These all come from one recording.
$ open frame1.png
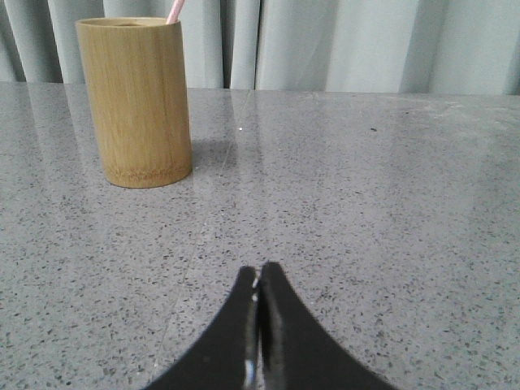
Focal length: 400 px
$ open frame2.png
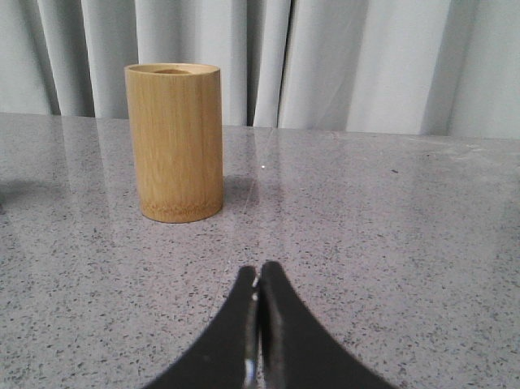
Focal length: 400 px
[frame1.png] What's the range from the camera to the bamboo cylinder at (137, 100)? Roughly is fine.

The camera is 30 cm from the bamboo cylinder at (137, 100).

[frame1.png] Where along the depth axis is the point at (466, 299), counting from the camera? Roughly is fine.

Looks like 23 cm.

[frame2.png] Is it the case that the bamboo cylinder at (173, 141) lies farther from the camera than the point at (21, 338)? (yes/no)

yes

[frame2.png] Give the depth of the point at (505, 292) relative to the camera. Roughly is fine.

About 28 cm from the camera.

